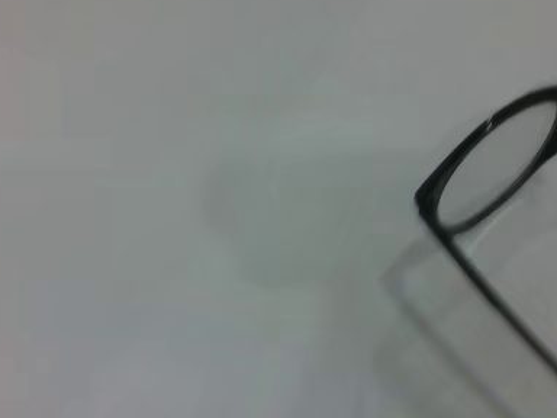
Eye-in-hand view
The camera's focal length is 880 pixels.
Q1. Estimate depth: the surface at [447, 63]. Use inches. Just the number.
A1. 14.3

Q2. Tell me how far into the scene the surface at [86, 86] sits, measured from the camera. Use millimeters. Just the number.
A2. 403

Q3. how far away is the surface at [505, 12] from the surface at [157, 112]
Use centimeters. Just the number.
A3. 15.1

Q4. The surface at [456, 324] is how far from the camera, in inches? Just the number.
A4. 12.2

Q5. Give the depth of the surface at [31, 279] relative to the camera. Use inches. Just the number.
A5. 14.1

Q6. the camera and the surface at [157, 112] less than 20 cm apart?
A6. No

